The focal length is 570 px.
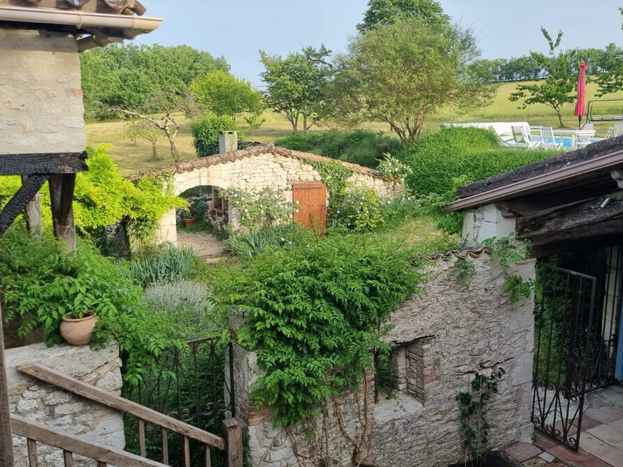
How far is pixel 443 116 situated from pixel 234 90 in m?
11.4

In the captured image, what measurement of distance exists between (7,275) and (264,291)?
188 cm

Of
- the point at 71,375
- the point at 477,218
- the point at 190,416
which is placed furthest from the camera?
the point at 477,218

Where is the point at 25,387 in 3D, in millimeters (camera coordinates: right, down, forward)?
(-1920, 1031, 3886)

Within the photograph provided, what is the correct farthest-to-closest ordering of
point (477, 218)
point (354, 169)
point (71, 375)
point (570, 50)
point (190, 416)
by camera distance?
1. point (570, 50)
2. point (354, 169)
3. point (477, 218)
4. point (190, 416)
5. point (71, 375)

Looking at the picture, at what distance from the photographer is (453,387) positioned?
599 centimetres

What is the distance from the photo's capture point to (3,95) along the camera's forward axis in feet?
16.3

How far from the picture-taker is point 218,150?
23229 millimetres

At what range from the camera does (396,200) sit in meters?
16.1

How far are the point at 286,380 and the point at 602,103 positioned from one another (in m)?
33.6

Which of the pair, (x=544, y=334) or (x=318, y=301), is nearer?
(x=318, y=301)

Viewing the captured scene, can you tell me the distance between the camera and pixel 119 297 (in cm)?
436

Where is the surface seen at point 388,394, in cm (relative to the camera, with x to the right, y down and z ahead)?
(80, 166, 592)

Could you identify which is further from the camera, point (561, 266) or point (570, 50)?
point (570, 50)

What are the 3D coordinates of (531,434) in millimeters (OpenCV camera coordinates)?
(2560, 2337, 6610)

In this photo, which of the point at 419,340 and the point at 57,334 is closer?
the point at 57,334

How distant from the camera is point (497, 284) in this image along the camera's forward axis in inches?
236

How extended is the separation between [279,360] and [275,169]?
1103 cm

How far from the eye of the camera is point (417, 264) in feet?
17.5

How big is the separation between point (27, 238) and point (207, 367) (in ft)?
6.57

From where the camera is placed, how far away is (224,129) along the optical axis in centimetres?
2415

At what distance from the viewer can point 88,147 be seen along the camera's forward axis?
13174 mm

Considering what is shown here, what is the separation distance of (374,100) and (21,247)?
17225 mm
